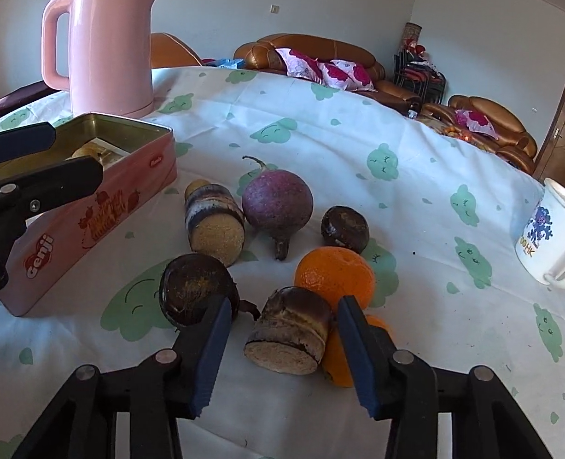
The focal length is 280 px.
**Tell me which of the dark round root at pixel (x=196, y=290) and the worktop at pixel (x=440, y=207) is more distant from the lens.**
The worktop, by depth.

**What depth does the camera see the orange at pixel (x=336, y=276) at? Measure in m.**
I'd say 0.150m.

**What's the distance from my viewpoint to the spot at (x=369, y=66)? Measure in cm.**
It's about 300.3cm away.

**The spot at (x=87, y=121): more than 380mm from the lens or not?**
No

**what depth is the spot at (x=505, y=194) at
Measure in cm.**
Approximately 29.8cm.

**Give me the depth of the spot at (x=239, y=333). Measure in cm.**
Maybe 14.8cm.

